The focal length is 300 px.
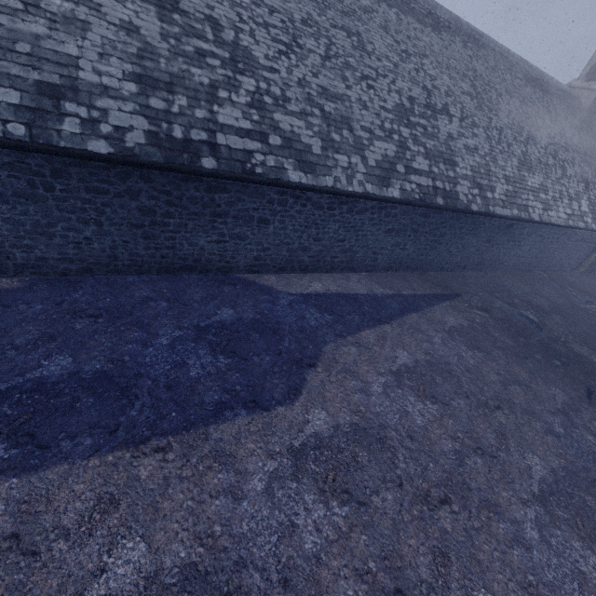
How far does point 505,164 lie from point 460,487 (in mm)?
13560

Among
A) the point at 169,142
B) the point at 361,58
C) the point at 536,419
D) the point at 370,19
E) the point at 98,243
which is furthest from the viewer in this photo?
the point at 370,19

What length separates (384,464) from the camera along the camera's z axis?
5.28 metres

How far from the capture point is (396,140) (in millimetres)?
9828

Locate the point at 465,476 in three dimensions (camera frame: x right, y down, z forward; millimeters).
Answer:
(3092, 3298, 5512)

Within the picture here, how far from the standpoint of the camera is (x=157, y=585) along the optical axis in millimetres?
3377

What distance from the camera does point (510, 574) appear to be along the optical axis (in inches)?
174

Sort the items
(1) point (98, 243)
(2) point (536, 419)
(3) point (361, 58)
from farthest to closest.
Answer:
(3) point (361, 58) → (2) point (536, 419) → (1) point (98, 243)

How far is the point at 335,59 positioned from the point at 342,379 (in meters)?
9.59

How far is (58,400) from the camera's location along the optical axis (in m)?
4.67

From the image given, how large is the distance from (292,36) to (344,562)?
12.0 metres

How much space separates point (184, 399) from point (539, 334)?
12.3 m

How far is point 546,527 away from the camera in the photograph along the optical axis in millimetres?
5141

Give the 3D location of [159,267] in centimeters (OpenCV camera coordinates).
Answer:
(-357, -78, 770)

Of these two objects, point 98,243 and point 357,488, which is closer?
point 357,488

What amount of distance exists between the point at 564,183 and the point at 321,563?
20.7m

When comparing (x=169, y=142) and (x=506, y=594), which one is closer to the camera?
(x=506, y=594)

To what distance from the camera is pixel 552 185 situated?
15.1 meters

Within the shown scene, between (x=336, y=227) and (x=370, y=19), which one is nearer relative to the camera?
(x=336, y=227)

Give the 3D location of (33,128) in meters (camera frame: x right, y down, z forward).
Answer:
(-4.58, -2.92, 5.16)

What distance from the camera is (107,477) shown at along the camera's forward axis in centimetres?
405

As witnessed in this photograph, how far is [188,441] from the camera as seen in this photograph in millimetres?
4699

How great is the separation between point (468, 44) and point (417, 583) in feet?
62.7
